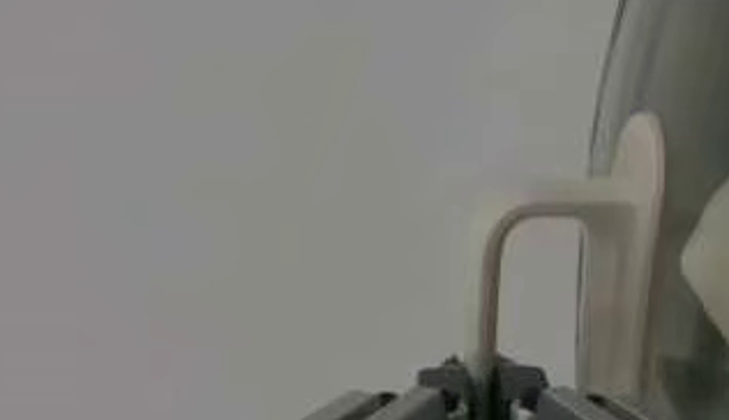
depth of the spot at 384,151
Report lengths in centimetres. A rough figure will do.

49

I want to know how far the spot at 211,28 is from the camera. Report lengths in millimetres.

476

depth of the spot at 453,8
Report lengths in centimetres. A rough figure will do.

47

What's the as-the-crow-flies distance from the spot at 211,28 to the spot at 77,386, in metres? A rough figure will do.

0.25

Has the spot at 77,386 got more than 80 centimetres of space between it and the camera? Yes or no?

No.

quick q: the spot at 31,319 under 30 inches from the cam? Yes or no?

Yes.

